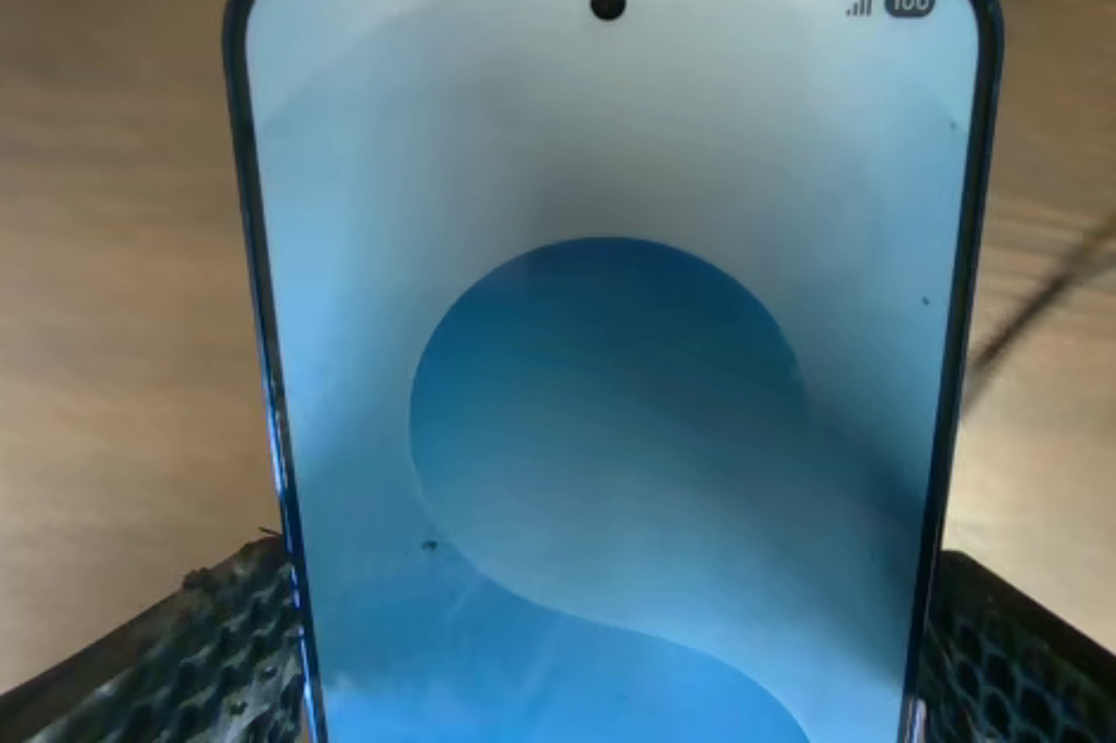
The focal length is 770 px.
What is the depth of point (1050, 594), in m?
0.36
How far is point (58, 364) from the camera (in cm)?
22.0
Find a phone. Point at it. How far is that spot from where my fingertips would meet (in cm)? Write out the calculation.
Where the fingertips would meet: pixel (620, 589), depth: about 9.5 cm
Phone: pixel (613, 153), depth: about 7.7 cm
Ahead = object depth - fingertip depth = 7.7 - 9.5 = -1.8 cm
Right of the fingertips: about 0.0 cm
Down from the fingertips: about -5.0 cm
Total distance = sqrt(ahead^2 + right^2 + down^2) = sqrt((-1.8)^2 + 0.0^2 + (-5.0)^2) = 5.3 cm
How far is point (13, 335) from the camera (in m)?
0.21
